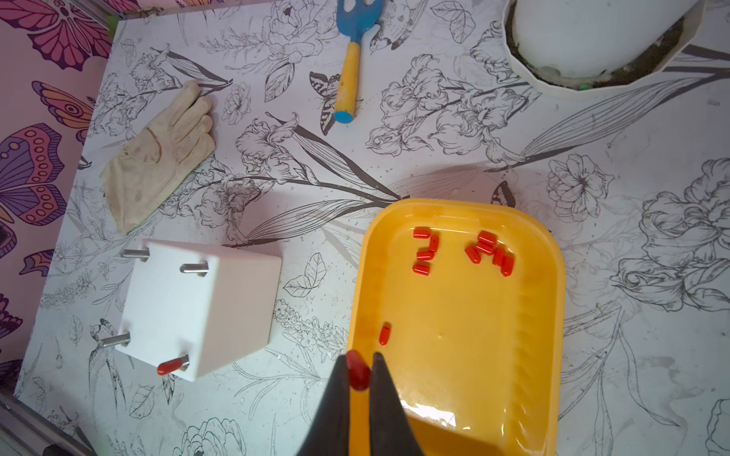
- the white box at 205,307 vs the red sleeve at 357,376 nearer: the red sleeve
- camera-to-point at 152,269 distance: 26.1 cm
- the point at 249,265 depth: 28.3 cm
